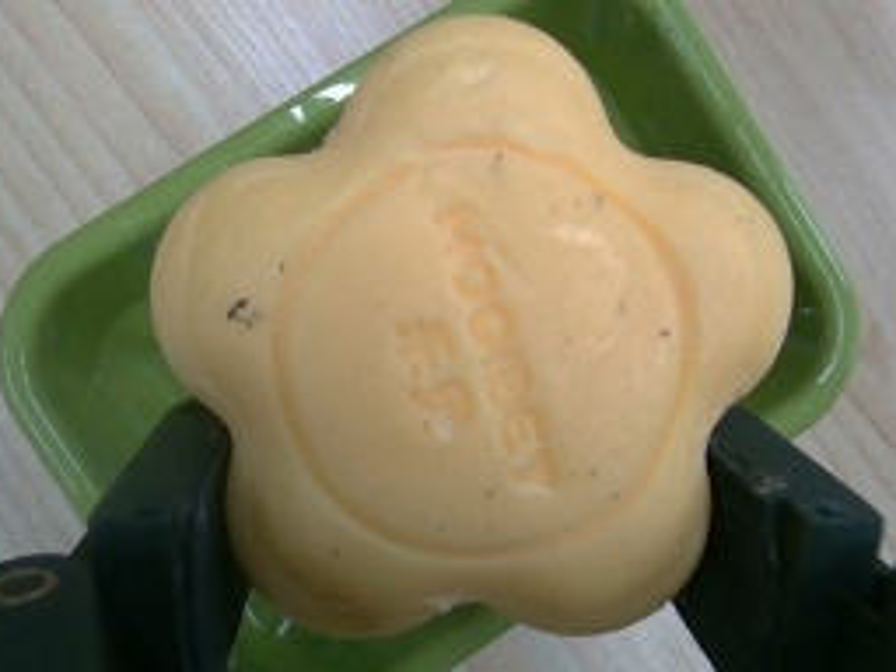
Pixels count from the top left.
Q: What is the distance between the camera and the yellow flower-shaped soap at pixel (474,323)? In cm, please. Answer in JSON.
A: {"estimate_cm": 6.6}
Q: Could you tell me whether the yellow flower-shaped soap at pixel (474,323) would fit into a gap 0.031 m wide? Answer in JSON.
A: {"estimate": false}
